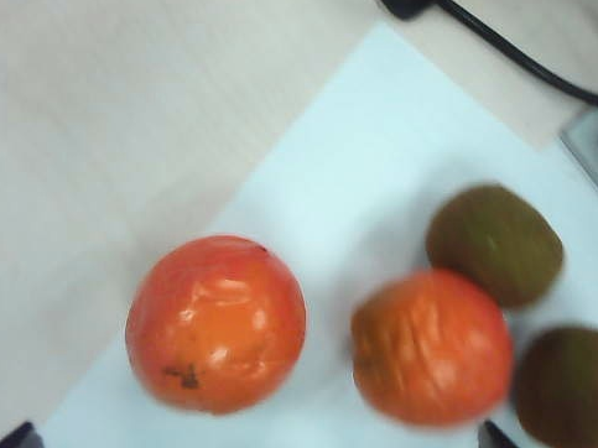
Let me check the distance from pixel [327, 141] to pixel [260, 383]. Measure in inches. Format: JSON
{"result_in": 5.6}

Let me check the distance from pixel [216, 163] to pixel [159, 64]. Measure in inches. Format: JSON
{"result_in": 2.4}

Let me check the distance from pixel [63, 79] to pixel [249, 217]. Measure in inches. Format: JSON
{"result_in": 4.6}

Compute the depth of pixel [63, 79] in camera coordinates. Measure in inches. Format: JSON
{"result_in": 11.3}

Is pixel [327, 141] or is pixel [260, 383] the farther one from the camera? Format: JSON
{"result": "pixel [327, 141]"}

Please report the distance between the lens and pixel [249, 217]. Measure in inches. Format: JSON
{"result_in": 11.8}

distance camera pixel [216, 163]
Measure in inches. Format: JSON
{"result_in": 11.8}

